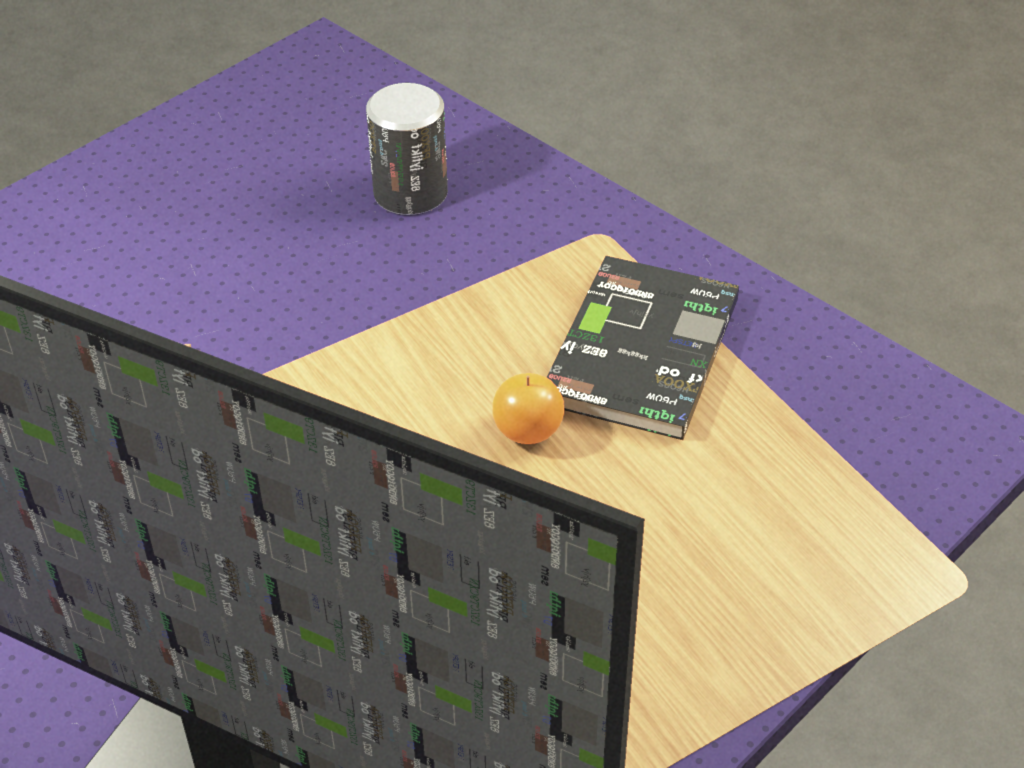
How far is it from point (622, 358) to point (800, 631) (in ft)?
1.01

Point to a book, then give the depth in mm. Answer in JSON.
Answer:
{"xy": [643, 346], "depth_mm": 1433}

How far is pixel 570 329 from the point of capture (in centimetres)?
144.9

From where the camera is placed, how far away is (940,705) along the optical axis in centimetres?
225.7

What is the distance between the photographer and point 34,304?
0.81 metres

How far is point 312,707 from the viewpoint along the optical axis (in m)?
0.95

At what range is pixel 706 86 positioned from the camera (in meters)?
3.30

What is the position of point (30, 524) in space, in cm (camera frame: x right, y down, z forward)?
(-28.8, 8.4, 96.9)

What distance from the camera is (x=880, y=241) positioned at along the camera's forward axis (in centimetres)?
295.6

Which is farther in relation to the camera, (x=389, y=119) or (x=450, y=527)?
(x=389, y=119)

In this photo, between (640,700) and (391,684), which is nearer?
(391,684)

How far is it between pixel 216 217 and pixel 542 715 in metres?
0.88

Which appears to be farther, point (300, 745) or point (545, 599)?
point (300, 745)

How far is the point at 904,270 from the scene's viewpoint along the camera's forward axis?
2.90 m

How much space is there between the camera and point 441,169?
1.57 meters

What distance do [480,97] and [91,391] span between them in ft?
8.26

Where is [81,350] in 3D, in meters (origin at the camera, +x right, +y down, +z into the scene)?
(-0.216, -0.017, 0.814)

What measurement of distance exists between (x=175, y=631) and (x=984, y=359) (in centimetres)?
203.9
